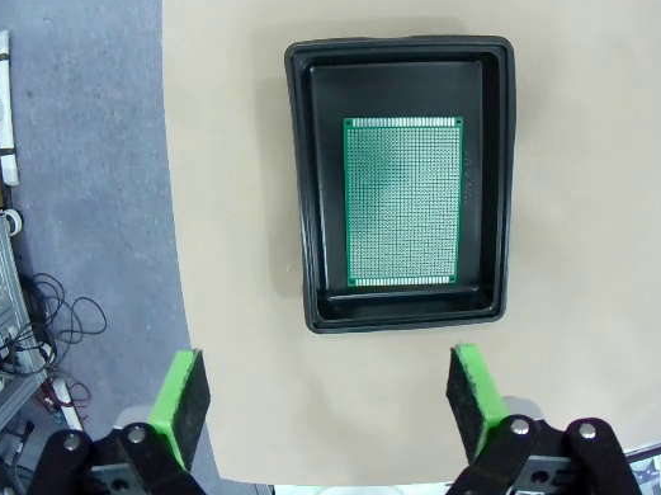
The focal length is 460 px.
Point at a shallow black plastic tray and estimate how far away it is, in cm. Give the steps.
Location: (444, 76)
Endpoints: (298, 188), (510, 175)
Apparent size = √((510 − 298)² + (188 − 175)²) = 212 px
Physical size ≈ 13.5 cm
Distance from the camera = focal length × physical size / apparent size = 460 × 13.5 / 212 = 29.3 cm
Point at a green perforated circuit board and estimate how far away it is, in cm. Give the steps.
Location: (401, 160)
Endpoints: (403, 118), (403, 284)
Apparent size = 284 − 118 = 166 px
Physical size ≈ 11.8 cm
Distance from the camera = focal length × physical size / apparent size = 460 × 11.8 / 166 = 32.7 cm
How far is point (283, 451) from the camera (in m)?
0.383
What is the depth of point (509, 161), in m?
0.273
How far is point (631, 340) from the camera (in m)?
0.343
